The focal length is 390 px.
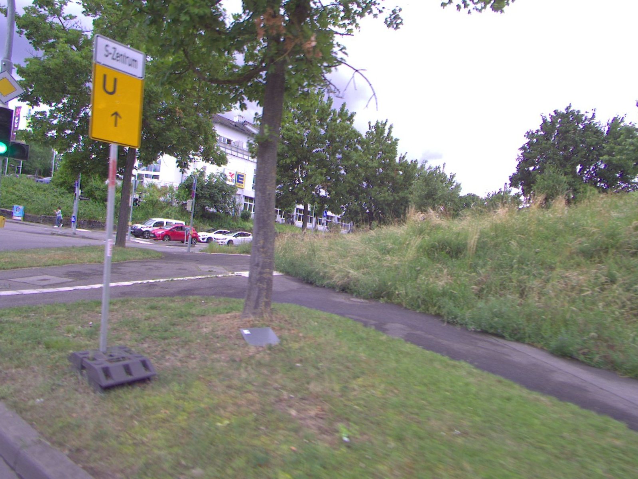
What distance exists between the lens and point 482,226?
38.6 ft

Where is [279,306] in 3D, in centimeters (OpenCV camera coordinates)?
(-71, 116, 707)

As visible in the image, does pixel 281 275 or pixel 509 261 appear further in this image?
pixel 281 275

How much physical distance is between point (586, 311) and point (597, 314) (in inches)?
46.1

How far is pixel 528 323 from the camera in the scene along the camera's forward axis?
6.83 m

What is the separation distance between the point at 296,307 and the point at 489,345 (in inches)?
130

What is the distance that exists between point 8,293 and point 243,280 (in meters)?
5.00

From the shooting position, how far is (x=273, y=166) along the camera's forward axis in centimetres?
575

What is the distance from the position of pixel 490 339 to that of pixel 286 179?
22.3 meters

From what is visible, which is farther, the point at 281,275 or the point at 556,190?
the point at 556,190

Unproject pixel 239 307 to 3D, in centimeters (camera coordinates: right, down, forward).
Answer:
(-137, 112, 678)

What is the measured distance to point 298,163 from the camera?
29.8 meters

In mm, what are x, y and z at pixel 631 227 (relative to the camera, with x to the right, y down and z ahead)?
(7303, -272, 9050)

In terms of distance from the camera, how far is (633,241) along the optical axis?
8639 millimetres

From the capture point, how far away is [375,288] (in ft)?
31.9

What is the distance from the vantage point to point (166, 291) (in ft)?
26.9

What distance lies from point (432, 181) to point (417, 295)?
520 inches

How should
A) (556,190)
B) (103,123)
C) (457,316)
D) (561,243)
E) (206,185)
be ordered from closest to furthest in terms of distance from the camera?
(103,123), (457,316), (561,243), (556,190), (206,185)

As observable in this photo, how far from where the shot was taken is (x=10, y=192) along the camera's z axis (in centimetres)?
3409

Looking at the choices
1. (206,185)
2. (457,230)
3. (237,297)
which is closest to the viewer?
(237,297)

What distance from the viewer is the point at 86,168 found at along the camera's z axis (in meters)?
15.8

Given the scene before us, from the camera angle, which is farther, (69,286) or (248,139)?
(69,286)

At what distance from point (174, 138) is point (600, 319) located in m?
13.0
